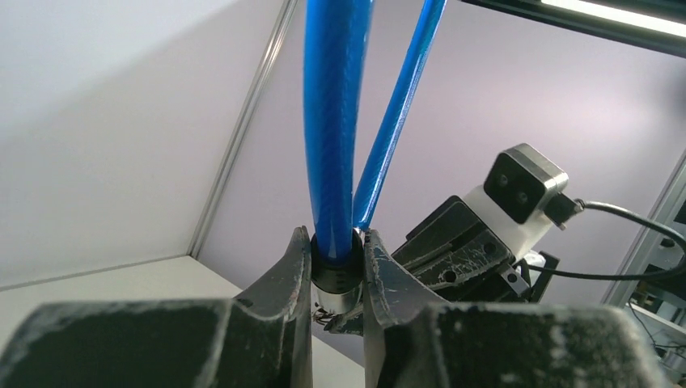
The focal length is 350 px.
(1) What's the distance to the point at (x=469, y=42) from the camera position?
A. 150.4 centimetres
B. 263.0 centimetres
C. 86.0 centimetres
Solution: C
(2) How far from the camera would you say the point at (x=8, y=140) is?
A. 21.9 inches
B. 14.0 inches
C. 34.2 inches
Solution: A
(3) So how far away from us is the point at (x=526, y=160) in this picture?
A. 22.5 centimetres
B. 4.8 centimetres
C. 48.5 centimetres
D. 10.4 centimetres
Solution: A
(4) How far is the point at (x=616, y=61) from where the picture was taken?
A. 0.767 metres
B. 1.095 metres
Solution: A
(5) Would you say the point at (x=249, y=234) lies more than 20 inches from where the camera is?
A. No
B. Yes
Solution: B
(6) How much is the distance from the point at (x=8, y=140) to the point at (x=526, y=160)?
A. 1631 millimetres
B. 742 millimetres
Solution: B
